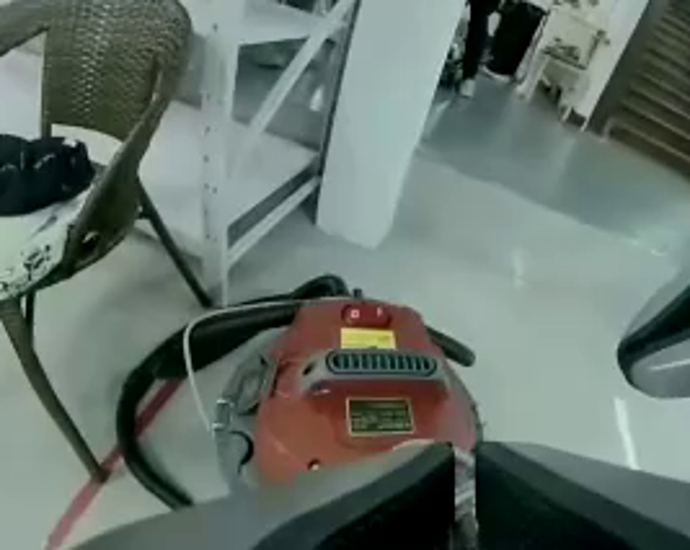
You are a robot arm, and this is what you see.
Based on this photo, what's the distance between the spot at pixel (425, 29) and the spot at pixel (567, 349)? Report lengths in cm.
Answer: 98.7 centimetres
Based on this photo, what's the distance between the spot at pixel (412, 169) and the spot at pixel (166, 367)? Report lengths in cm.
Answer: 89.3 centimetres
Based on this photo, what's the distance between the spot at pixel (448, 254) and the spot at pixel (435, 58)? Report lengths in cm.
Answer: 63.0 centimetres
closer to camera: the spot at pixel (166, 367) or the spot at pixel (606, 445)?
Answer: the spot at pixel (166, 367)
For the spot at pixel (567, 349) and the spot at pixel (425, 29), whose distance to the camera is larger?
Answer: the spot at pixel (567, 349)
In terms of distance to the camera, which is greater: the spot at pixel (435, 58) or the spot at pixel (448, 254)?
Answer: the spot at pixel (448, 254)
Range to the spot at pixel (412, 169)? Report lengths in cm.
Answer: 119.8 centimetres
